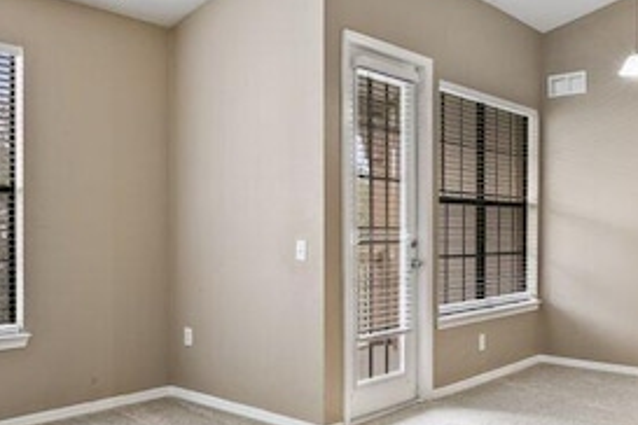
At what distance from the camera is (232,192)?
15.3 ft

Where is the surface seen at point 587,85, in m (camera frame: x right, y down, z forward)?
(2.35, -1.11, 6.12)

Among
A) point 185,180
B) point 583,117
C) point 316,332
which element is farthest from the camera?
point 583,117

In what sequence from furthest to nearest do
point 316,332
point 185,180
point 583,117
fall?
point 583,117 → point 185,180 → point 316,332

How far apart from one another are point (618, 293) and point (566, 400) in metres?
1.35

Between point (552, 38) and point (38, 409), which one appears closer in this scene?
point (38, 409)

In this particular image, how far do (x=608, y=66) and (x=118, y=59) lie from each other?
4.05 metres

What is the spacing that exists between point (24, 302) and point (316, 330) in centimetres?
181

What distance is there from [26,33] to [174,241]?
1.70 metres

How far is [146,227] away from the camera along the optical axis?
4.97m

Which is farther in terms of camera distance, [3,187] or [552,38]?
[552,38]

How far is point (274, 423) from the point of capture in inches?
171

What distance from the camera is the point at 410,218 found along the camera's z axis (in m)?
4.87

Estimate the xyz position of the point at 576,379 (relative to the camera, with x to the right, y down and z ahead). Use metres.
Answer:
(2.08, 1.35, 5.68)

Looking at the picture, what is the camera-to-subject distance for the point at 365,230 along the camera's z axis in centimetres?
451

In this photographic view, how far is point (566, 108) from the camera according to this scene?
246 inches

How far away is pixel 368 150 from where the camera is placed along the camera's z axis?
15.0ft

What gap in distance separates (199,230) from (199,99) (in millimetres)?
916

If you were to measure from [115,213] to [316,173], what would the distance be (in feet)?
5.05

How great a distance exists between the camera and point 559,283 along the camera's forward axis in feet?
20.7

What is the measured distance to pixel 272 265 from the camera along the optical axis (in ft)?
14.4

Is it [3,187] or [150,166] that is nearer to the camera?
[3,187]

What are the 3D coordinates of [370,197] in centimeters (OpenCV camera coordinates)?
(33, -10, 456)
